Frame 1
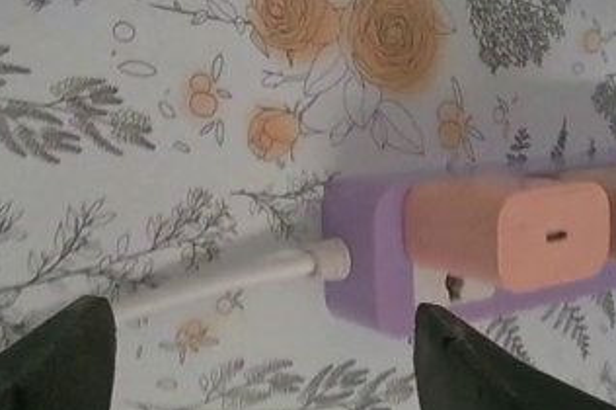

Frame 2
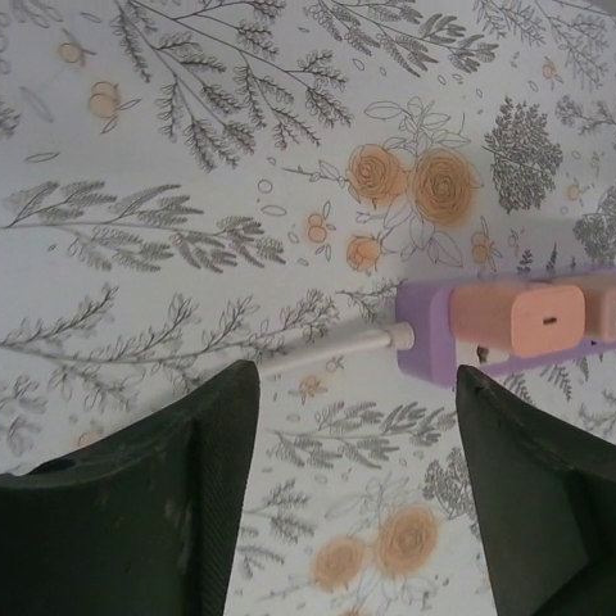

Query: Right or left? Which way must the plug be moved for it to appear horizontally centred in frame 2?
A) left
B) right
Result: A)
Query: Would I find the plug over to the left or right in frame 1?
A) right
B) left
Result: A)
